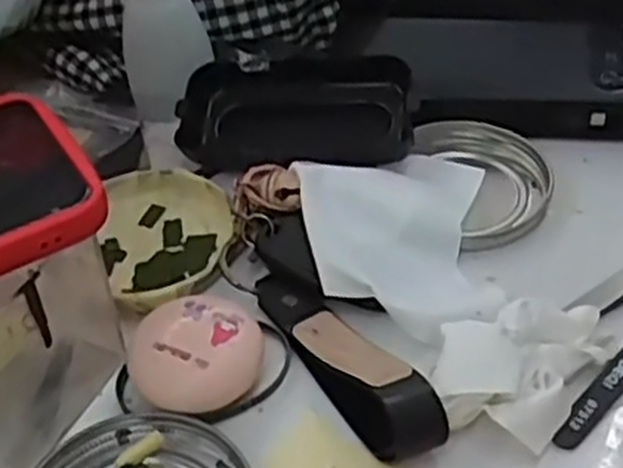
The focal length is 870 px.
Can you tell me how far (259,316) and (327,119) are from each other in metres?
0.118

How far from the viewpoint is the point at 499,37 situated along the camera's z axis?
0.434 metres

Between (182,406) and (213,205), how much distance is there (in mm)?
112

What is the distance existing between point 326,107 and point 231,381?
0.536 ft

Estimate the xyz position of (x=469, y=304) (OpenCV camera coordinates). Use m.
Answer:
(0.061, 0.027, 0.334)

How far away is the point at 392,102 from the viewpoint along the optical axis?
1.337 ft

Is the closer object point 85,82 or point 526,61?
point 526,61

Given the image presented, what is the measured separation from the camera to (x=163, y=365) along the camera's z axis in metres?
0.309

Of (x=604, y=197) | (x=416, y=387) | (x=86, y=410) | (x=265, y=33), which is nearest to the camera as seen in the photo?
(x=416, y=387)

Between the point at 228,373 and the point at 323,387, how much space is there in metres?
0.037

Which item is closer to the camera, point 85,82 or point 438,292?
point 438,292

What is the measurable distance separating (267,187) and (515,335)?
0.122 m

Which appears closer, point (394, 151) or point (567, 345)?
point (567, 345)

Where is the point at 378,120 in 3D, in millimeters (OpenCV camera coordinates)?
(32, -54, 410)

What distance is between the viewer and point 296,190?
0.366m

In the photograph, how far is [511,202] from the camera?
38.7 centimetres

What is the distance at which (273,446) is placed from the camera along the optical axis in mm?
307

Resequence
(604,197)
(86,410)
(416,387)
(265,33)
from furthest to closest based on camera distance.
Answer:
(265,33)
(604,197)
(86,410)
(416,387)

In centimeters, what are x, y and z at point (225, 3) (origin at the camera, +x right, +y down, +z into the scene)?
(-4.3, -11.5, 43.3)

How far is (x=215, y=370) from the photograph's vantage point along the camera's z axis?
305 mm

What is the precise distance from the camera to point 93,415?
32.0cm

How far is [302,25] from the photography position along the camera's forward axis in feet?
1.490

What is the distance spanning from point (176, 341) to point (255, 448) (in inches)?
1.85
